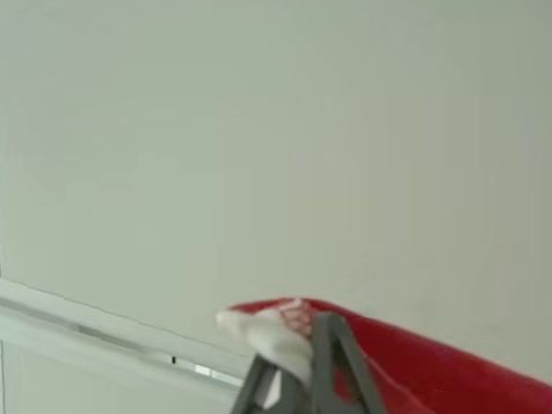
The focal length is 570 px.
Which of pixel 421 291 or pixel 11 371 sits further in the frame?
pixel 11 371

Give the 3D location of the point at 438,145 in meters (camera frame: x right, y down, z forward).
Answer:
(0.134, -0.049, 0.478)

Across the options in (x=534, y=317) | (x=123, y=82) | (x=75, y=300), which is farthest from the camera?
(x=75, y=300)

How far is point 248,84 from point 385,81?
0.384ft

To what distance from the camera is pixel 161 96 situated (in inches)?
21.27

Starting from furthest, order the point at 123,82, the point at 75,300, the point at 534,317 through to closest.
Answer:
the point at 75,300, the point at 123,82, the point at 534,317

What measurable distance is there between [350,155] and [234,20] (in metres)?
0.151

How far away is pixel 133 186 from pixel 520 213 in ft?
1.143

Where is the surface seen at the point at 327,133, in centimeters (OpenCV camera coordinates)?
(4.5, -6.1, 50.3)

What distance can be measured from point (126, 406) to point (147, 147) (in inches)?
10.86

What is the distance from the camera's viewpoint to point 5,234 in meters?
0.630

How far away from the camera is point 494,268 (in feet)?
1.555

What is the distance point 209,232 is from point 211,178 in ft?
0.168

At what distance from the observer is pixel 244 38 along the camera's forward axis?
20.14 inches

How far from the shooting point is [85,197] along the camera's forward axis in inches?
23.02

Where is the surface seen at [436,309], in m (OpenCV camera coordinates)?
(0.141, 0.090, 0.493)

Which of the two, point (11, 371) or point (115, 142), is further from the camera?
point (11, 371)

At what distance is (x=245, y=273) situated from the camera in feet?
1.785

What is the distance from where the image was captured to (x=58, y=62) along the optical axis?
1.868 feet

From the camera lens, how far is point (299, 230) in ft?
1.711

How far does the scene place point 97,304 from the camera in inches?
23.68

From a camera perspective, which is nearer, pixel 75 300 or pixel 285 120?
pixel 285 120

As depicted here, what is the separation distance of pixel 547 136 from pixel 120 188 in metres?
0.382
